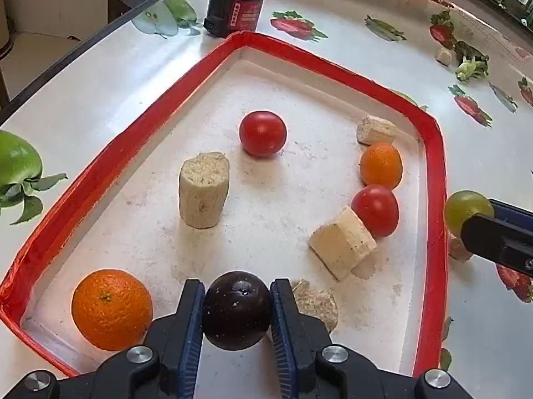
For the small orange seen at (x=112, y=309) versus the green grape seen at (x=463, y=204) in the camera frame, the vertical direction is down.
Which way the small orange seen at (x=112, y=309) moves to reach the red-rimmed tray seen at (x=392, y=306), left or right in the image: right.
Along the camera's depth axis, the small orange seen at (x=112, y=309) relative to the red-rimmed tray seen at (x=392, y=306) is closer.
